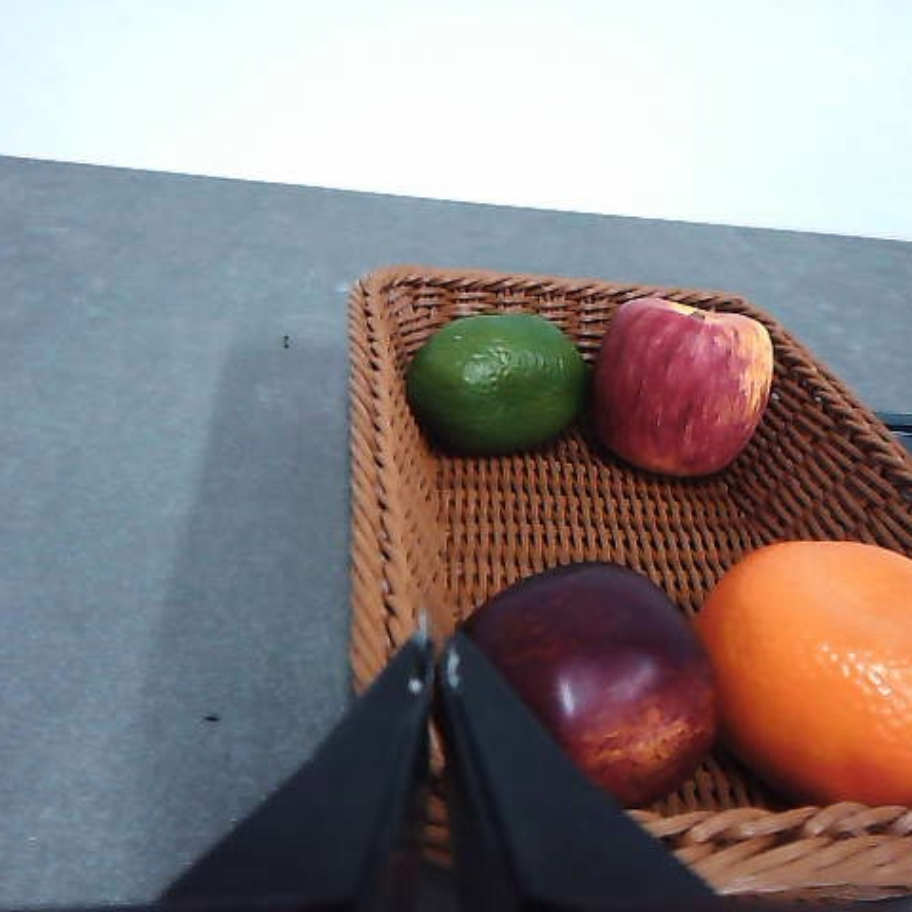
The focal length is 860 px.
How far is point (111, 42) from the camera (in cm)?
63.9
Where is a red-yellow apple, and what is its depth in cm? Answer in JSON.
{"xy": [683, 384], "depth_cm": 33.4}
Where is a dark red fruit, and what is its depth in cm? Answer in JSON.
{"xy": [610, 677], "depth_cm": 19.5}
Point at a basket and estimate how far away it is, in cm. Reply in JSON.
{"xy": [382, 475], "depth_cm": 25.5}
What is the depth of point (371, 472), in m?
0.259
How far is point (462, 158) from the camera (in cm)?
70.6
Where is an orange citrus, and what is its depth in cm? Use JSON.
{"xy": [852, 669], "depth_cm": 20.9}
